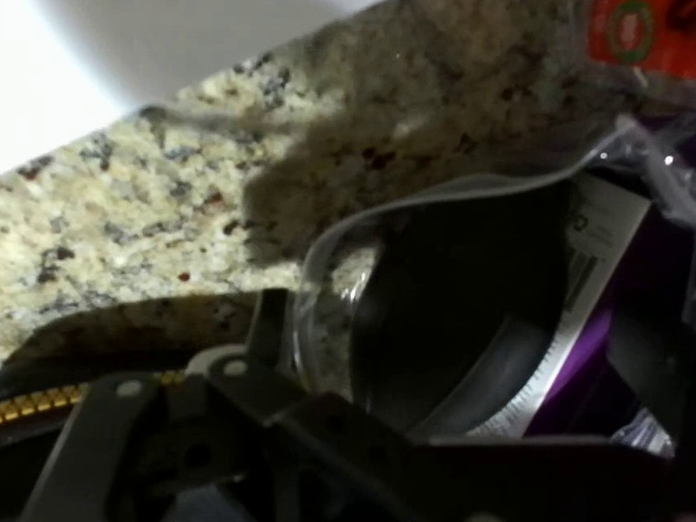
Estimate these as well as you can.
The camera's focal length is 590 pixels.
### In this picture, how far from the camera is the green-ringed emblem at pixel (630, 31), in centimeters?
15.2 cm

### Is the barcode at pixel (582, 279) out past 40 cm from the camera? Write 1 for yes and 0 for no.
0

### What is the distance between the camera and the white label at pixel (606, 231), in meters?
0.158 m

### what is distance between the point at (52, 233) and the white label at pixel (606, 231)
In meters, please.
0.147 m

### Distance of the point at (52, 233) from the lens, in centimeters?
15.6 cm

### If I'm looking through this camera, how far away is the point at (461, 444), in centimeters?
9.8 cm

